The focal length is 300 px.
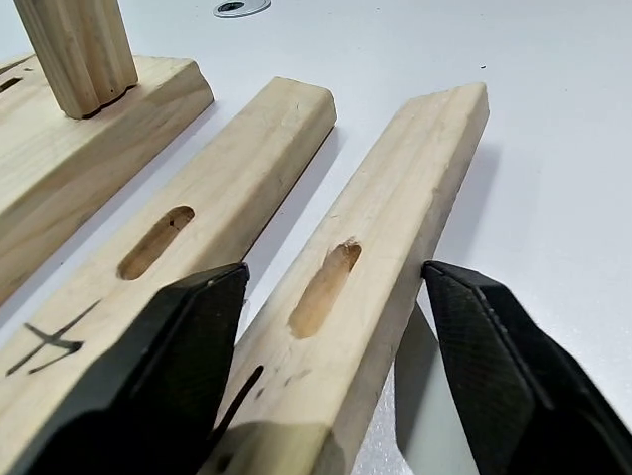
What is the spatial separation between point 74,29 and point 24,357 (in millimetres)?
159

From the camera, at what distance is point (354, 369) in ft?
0.24

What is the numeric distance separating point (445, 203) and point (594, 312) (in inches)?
2.57

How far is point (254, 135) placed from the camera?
0.527 ft

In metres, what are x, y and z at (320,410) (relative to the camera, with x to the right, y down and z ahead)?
(0.001, 0.040, 0.069)

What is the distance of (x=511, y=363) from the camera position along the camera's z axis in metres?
0.05

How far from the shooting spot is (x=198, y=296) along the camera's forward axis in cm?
7.0

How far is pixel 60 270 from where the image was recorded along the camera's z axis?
0.15 meters

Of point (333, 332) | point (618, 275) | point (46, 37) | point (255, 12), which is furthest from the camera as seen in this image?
point (255, 12)

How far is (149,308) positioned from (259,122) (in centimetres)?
12.7

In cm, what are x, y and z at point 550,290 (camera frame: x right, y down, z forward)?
(9.0, 2.0, 11.2)

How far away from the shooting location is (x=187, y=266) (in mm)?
112

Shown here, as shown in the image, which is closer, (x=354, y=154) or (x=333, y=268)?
(x=333, y=268)

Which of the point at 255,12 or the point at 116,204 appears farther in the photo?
the point at 255,12

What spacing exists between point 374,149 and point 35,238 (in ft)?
0.53

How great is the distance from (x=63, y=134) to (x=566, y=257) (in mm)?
249

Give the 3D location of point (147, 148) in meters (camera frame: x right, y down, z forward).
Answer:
(-0.103, -0.054, 0.197)

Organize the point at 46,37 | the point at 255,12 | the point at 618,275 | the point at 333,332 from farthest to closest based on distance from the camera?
the point at 255,12 → the point at 46,37 → the point at 618,275 → the point at 333,332

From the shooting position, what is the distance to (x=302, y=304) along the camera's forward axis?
0.09m

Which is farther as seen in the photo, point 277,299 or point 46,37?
point 46,37

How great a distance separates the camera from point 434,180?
0.375ft

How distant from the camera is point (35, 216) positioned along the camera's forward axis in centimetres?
14.7

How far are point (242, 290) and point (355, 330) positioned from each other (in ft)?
0.12
